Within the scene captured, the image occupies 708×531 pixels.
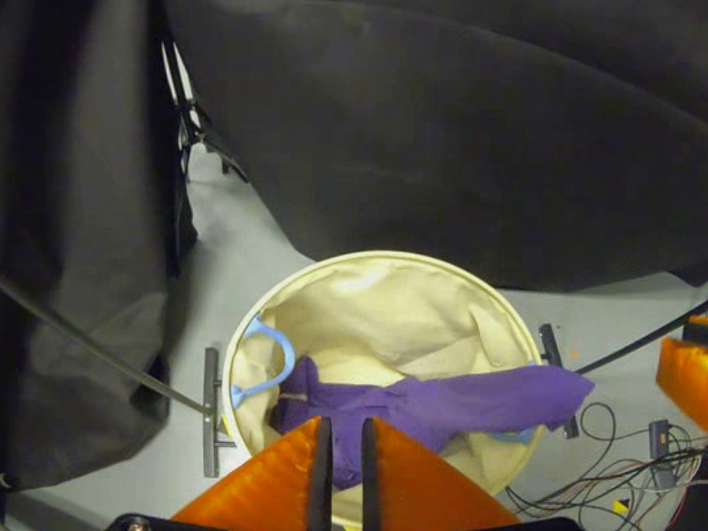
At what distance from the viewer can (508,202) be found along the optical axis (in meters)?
0.671

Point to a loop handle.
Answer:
(266, 362)

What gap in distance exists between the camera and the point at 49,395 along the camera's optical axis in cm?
60.3

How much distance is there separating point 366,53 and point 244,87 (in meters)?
0.196

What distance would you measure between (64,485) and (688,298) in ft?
5.285

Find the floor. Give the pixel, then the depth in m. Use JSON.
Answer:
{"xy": [230, 257], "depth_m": 0.861}

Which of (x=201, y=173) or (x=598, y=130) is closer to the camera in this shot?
(x=598, y=130)

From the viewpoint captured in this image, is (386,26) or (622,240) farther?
(622,240)

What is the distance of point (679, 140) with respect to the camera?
19.40 inches

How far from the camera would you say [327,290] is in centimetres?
50.3

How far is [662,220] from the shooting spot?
59.8cm

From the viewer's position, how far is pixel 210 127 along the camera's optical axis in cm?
66.1

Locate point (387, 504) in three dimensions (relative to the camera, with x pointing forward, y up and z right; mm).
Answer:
(102, -78, 10)

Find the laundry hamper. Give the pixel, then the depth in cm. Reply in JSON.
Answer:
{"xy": [382, 269], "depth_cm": 49.8}

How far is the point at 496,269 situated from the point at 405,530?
30.84 inches

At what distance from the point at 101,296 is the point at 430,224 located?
0.606 m

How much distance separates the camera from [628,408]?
75.2 centimetres

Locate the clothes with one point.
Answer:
[433, 405]

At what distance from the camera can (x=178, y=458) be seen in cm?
69.5

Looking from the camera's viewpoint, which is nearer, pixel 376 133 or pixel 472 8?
pixel 472 8

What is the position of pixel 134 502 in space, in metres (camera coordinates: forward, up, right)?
(0.646, -0.564, -0.447)
